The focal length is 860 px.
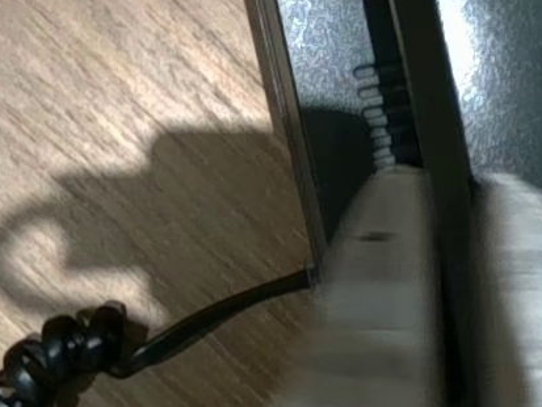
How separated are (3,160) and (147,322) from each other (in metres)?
0.053

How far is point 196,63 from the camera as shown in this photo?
0.221 m

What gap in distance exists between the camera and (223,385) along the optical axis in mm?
222

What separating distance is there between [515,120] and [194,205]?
0.097m

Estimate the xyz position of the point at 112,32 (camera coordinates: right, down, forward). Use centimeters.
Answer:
(-3.8, -4.2, 21.9)

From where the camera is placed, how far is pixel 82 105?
21.9cm

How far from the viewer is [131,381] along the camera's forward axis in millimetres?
221

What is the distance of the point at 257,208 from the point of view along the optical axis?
0.727 feet

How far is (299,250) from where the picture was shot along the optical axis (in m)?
0.221

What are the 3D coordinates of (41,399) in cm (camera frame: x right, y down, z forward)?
(-5.3, 4.6, 20.4)

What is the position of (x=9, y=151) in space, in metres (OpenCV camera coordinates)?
(-0.063, -0.012, 0.218)

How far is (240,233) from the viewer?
22.2 cm

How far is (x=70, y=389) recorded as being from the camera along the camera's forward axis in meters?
0.219

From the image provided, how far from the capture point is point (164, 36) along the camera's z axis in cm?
22.0

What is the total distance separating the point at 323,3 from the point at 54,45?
7.9 centimetres

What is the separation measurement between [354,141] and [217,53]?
6.0cm
